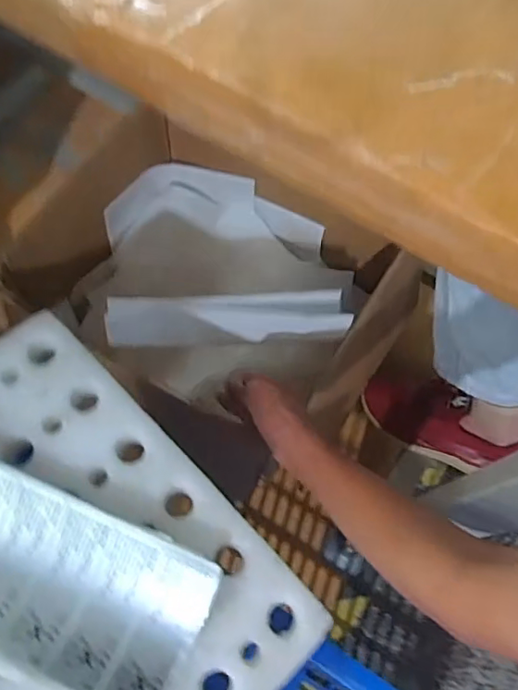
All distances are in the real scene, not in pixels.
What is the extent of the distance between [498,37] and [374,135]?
0.179 ft

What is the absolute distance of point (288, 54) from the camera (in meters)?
0.175

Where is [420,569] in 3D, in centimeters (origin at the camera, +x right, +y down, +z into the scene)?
(9.4, 13.6, 32.0)

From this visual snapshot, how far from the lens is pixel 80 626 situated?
15.17 inches

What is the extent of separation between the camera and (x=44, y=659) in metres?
0.362

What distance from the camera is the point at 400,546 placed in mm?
335

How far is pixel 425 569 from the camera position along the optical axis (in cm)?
31.8

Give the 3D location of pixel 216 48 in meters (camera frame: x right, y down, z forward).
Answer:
(-0.014, -0.087, 0.174)

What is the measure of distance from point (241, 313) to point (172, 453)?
0.857 feet

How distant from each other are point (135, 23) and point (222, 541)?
1.196 feet

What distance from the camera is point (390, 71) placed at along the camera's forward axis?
0.173 m

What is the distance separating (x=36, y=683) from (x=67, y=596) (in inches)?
2.38

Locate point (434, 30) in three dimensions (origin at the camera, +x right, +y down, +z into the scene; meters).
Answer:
(0.052, -0.093, 0.182)

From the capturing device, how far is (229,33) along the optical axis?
0.579 ft

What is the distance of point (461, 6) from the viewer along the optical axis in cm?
18.7

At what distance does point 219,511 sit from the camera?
17.34 inches
